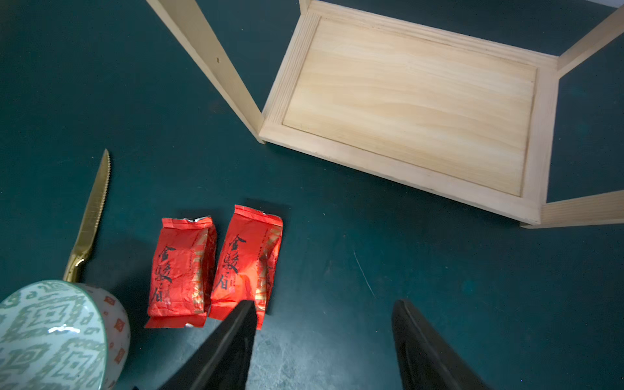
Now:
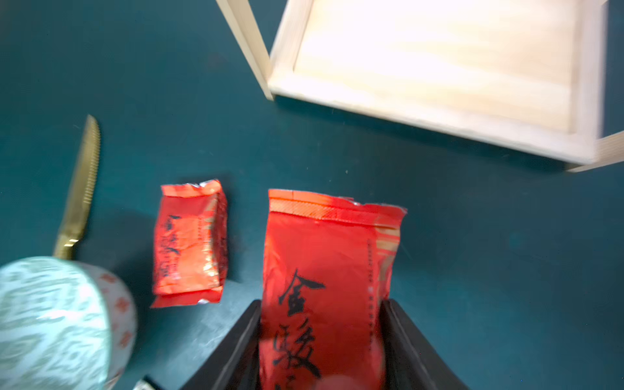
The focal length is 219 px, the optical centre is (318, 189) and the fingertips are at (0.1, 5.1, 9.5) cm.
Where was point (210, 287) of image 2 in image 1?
[196, 313]
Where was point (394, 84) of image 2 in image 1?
[369, 142]
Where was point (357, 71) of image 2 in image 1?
[338, 127]
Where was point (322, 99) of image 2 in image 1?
[306, 150]
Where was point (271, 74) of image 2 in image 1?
[262, 125]
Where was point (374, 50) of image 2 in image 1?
[354, 109]
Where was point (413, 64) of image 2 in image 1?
[387, 124]
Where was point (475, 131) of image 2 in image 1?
[436, 189]
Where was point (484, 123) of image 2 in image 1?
[443, 183]
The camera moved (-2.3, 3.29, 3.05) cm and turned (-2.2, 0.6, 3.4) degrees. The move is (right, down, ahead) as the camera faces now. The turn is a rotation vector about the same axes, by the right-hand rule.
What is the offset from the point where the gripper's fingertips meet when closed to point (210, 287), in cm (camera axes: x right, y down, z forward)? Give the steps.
Same point in image 1: (196, 313)
Lens distortion: small, but non-square pixels can throw off triangulation
Estimated depth ≈ 18.3 cm
Right of the camera ≈ -9.1 cm
Down from the camera ≈ 7.7 cm
From the fingertips = (right, down, depth) - fingertips = (-9.1, 7.7, 18.3) - (0.1, 5.1, 9.5) = (-9.2, 2.6, 8.8) cm
Would closing now pinch that exact spot? no
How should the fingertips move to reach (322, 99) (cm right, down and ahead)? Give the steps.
Same point in image 1: (306, 150)
Lens distortion: small
With the camera's turn undone = (306, 150) rotated by (2.2, -0.6, -3.4) degrees = (301, 142)
Parallax in y = 142 - 99 = 43 px
Pixels from centre = 142 - 189 = -47 px
Depth = (focal length · move down - pixels from centre · move ahead) / parallax = (219 · 3.29 - (-47) · 3.05) / 43 = (720.51 - (-143.35)) / 43 = 863.86 / 43 = 20.1 cm
Right of the camera ≈ 0.4 cm
Down from the camera ≈ -7.8 cm
From the fingertips = (right, down, depth) - fingertips = (0.4, -7.8, 20.1) - (0.1, 5.1, 9.5) = (0.3, -12.9, 10.6) cm
Would closing now pinch that exact spot? no
